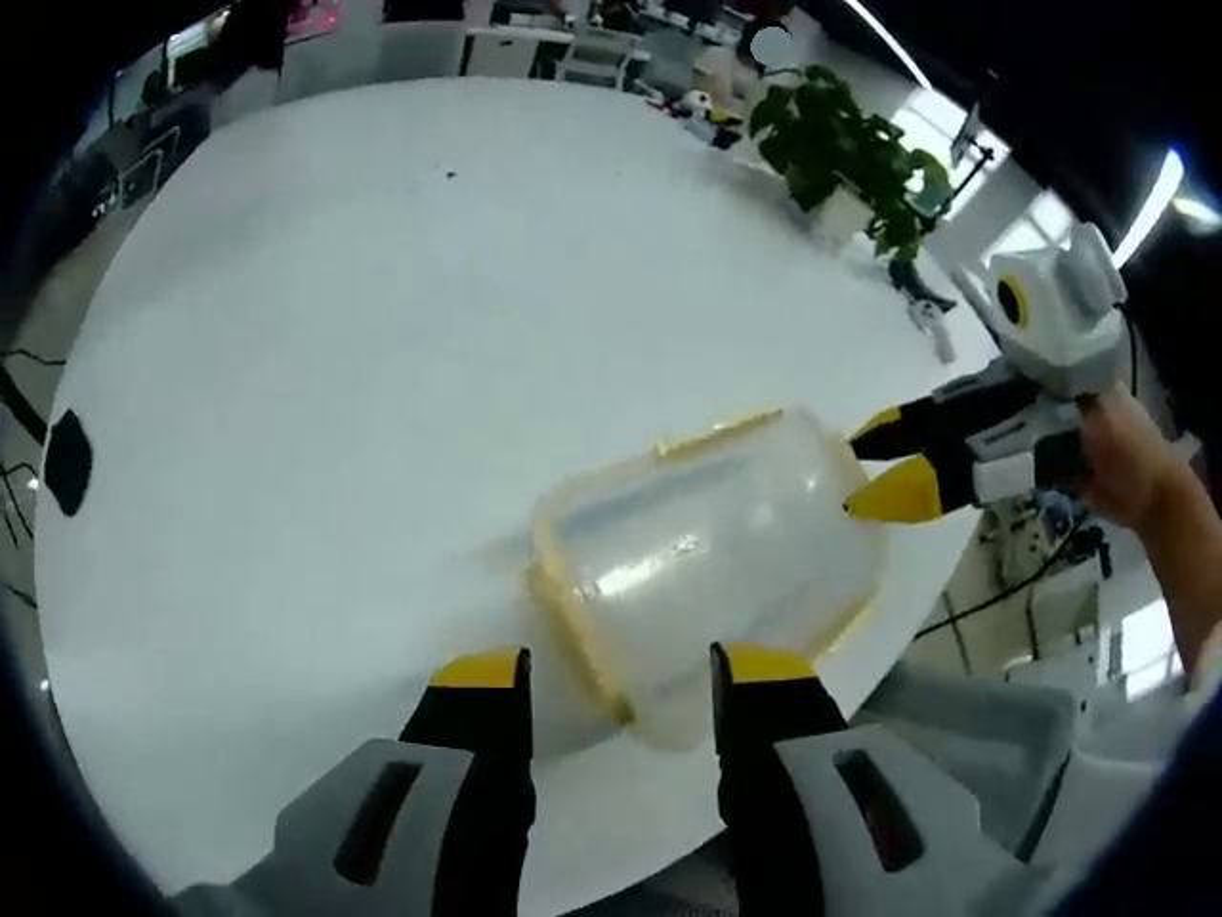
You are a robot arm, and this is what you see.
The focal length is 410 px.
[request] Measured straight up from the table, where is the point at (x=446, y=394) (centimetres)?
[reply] 0.0
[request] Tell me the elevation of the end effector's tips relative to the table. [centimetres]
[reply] 7.6
